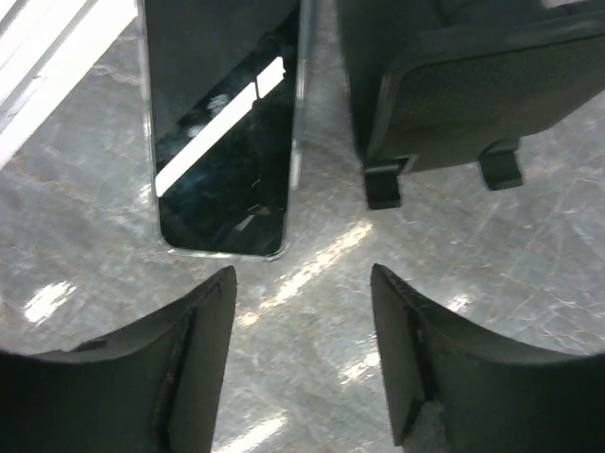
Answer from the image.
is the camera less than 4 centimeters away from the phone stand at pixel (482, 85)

No

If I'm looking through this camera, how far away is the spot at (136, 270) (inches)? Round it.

About 9 inches from the camera.

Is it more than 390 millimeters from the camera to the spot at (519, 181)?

No

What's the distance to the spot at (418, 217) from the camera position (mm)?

The depth is 206 millimeters.

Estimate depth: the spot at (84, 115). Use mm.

Roughly 185 millimeters.

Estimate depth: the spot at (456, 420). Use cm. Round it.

Roughly 7 centimeters.

